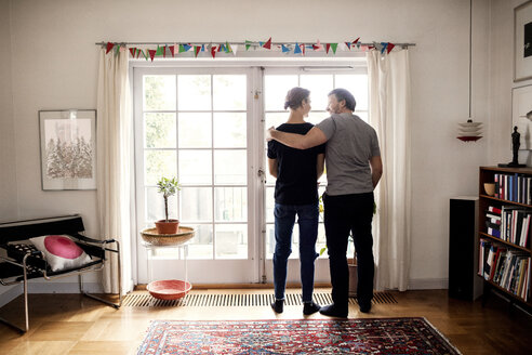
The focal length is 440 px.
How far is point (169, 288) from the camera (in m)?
3.82
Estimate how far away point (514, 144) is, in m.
3.40
